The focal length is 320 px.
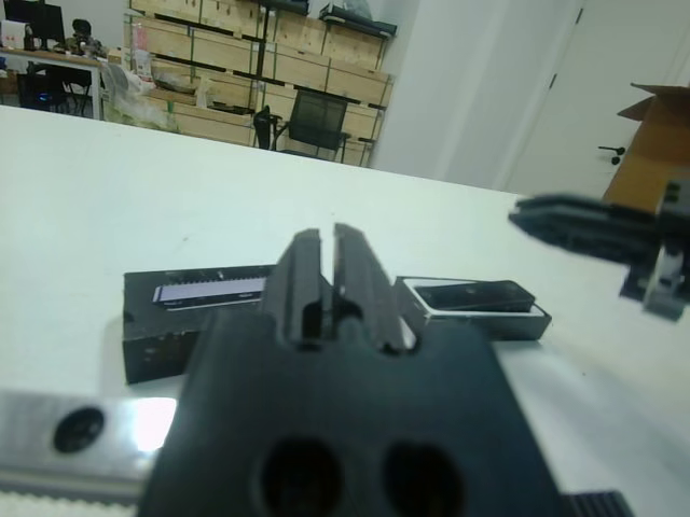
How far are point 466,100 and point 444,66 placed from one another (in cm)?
26.4

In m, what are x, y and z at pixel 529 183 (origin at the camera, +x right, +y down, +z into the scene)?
(1.444, -0.544, 2.251)

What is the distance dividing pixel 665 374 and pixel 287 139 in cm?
192.6

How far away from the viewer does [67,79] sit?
7.389 ft

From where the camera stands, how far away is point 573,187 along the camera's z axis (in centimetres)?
200.3

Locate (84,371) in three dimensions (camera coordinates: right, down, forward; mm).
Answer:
(-110, 51, 144)

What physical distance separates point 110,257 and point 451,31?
2.261 metres

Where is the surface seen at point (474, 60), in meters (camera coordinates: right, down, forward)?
(0.910, -1.222, 1.938)

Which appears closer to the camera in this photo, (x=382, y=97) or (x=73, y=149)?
(x=73, y=149)

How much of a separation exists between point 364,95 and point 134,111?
129.4 cm

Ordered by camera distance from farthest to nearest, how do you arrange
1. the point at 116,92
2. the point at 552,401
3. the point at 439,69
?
1. the point at 439,69
2. the point at 116,92
3. the point at 552,401

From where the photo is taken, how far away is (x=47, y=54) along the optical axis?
1812mm

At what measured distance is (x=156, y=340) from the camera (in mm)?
136

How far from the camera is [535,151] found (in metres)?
2.225

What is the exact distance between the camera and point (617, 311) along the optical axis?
1.040 feet

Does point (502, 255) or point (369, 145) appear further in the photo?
point (369, 145)

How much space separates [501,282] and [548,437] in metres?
0.127

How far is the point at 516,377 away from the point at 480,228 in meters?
0.340

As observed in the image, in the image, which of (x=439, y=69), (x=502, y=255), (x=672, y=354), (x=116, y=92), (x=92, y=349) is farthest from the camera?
(x=439, y=69)

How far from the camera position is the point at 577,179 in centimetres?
198.5

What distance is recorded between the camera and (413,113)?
1987 millimetres

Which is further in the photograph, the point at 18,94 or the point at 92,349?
the point at 18,94

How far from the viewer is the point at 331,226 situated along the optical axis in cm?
36.7
